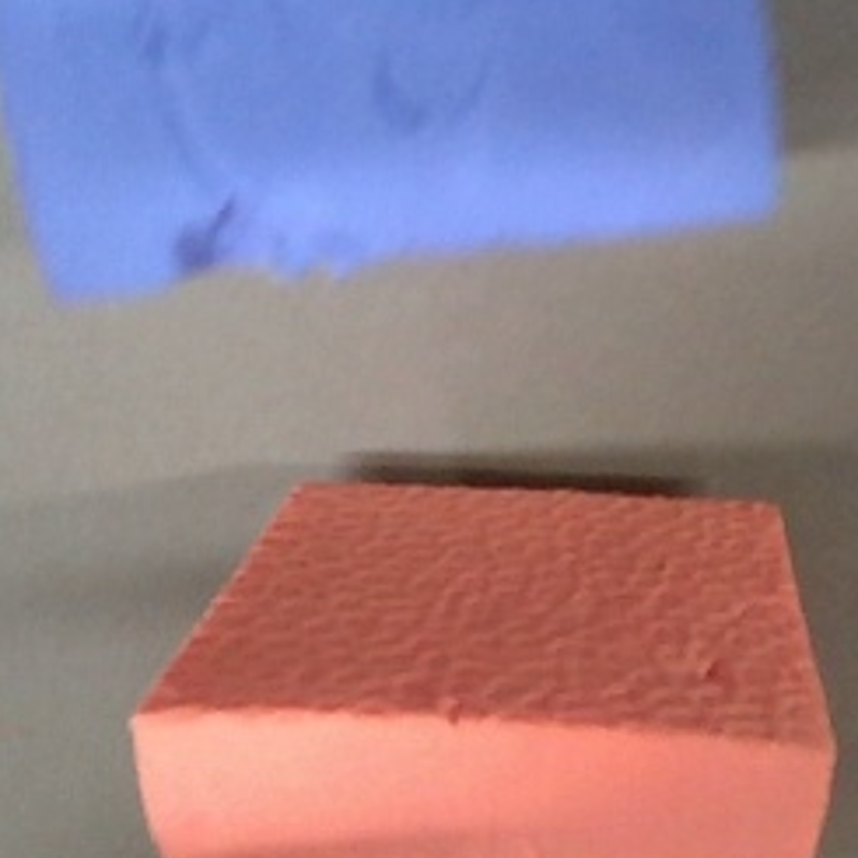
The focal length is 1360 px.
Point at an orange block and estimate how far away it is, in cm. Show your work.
Position in the image: (488, 747)
Opposite edges: (162, 852), (814, 852)
Size in the image = 814 - 162 = 652 px
Real size ≈ 5.8 cm
Depth = focal length * real size / size in the image = 1360 * 5.8 / 652 = 12.1 cm
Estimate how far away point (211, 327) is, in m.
0.174
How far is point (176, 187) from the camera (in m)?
0.106
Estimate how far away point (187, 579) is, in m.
0.185
